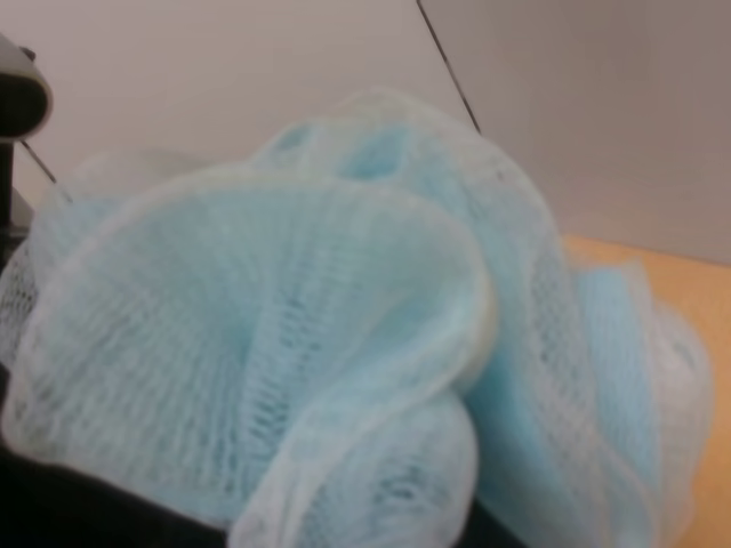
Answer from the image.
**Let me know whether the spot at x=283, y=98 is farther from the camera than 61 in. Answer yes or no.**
No

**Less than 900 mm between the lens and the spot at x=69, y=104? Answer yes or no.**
Yes

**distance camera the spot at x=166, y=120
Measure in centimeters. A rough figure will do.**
Approximately 62 cm

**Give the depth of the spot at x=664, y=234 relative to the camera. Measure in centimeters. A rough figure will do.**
Approximately 60 cm

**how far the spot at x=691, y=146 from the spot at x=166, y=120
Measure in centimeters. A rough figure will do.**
Approximately 43 cm

